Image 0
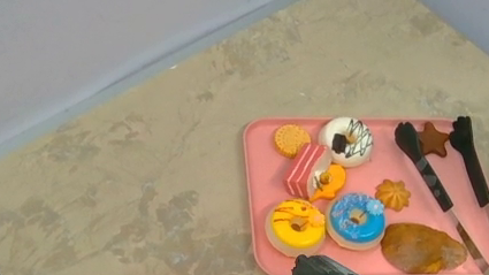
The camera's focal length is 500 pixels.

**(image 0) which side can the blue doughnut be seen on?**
right

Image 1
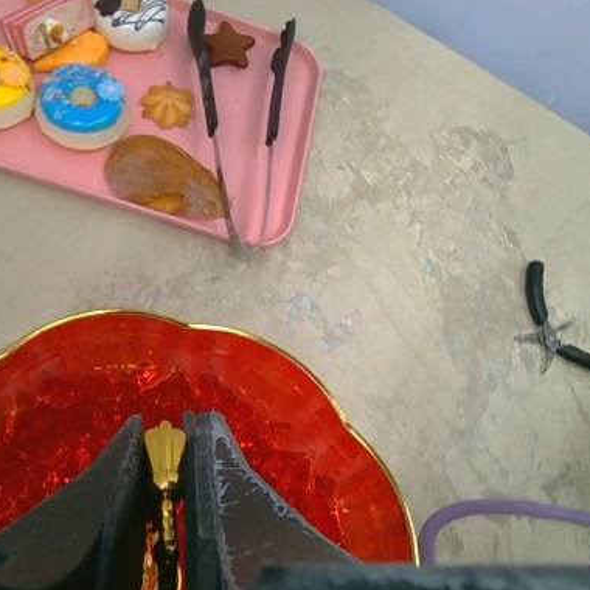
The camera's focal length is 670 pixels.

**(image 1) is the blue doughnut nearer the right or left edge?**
left

